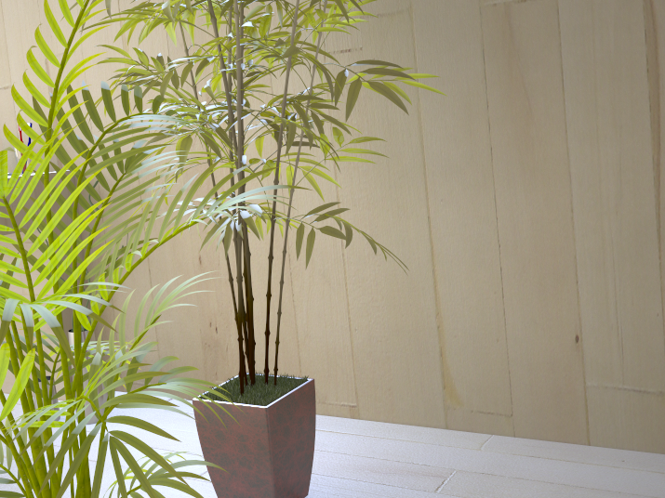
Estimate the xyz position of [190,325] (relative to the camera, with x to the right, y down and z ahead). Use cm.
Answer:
(-46, 25, 263)

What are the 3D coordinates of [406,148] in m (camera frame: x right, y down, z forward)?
(0.20, -0.27, 2.17)

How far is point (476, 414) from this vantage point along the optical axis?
7.24 feet

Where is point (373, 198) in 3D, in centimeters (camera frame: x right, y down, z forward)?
(11, -14, 224)

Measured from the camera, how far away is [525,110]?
2.01 meters

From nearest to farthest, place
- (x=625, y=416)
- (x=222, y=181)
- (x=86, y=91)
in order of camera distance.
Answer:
(x=222, y=181) → (x=86, y=91) → (x=625, y=416)

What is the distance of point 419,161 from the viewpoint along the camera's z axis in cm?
216

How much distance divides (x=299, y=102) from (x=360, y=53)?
45cm

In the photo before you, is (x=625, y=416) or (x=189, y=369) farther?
(x=625, y=416)

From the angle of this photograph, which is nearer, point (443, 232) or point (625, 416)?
point (625, 416)

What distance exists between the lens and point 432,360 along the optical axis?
2.24m

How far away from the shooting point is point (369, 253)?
2.28 meters

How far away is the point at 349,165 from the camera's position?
226cm

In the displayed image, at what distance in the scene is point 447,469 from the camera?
2002mm

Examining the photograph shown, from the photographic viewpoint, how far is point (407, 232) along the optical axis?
2212mm

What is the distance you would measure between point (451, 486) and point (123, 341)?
92 cm

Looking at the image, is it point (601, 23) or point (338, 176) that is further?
point (338, 176)

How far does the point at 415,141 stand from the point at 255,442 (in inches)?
34.7

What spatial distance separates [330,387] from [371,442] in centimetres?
26

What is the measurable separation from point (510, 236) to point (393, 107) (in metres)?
0.45

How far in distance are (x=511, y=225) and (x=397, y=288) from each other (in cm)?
36

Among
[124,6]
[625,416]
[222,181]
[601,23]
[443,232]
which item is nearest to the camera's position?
[222,181]

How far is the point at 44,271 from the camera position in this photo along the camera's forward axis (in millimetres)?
1148
